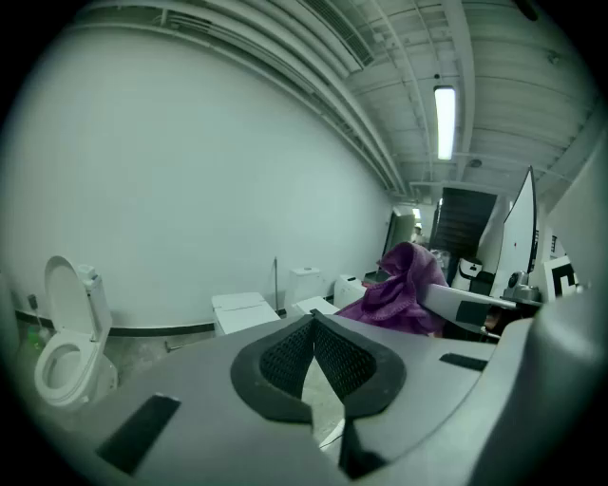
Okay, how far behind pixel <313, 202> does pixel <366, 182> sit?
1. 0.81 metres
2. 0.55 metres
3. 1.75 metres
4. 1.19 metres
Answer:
1.
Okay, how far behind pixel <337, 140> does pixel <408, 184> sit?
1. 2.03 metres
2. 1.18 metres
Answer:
2.
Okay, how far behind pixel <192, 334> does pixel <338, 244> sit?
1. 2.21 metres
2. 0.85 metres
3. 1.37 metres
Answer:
3.
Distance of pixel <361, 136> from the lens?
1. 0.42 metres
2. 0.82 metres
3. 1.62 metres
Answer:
3.
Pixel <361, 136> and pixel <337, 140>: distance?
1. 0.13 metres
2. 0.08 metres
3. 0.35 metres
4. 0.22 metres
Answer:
3.
